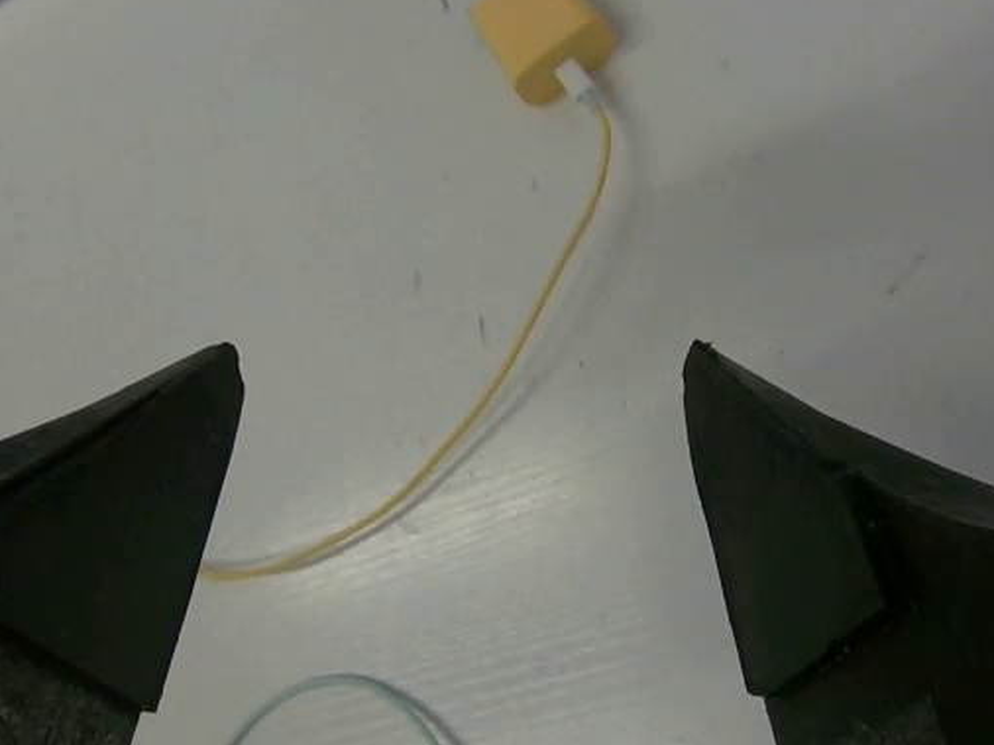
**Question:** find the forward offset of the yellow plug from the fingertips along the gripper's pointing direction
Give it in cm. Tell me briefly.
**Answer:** 18.3 centimetres more.

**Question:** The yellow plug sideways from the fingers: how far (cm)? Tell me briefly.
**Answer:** About 2.4 centimetres right.

